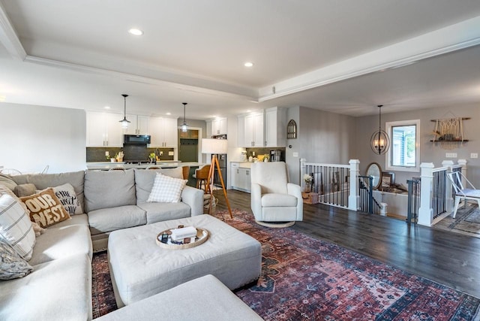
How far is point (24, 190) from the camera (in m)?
2.619
